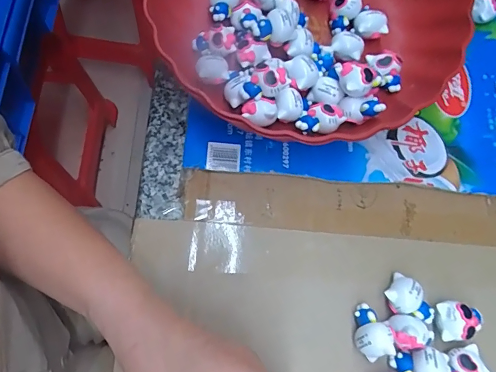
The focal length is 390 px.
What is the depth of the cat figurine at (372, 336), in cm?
26.5
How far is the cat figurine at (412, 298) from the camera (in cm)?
27.3
